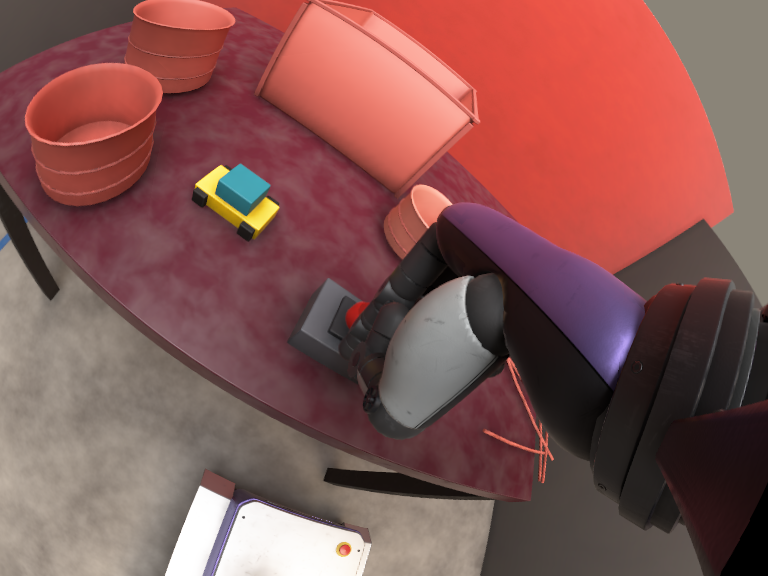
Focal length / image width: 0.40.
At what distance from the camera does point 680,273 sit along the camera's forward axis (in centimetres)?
108.0

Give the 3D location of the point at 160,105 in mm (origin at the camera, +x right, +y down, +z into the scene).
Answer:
(-358, -292, 333)

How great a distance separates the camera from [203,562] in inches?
17.74

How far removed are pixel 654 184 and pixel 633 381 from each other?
1.740m

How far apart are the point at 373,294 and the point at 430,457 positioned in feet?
0.788

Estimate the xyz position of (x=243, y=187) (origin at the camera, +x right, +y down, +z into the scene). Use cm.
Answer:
(-16.3, -11.7, 31.6)

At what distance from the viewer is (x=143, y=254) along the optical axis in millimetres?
254

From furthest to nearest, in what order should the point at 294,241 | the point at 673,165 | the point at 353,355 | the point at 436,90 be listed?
the point at 673,165 > the point at 436,90 > the point at 294,241 > the point at 353,355

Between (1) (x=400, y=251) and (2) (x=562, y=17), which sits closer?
(1) (x=400, y=251)

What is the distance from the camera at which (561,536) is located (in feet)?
2.889

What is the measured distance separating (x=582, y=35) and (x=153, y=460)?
215.3 cm

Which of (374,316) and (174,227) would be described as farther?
(174,227)

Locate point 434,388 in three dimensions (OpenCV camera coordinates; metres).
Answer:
(0.023, 0.047, 0.135)

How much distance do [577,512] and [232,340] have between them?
153.2 cm

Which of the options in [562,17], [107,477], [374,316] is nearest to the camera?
[374,316]

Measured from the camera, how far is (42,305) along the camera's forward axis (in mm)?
544

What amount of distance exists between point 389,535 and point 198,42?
1.526m

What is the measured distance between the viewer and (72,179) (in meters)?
0.178

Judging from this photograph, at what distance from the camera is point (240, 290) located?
0.313 m

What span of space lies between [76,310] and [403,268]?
43.40 inches

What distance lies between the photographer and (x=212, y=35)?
305 mm

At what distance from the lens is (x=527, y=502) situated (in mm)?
1150

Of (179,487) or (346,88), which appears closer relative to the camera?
(346,88)
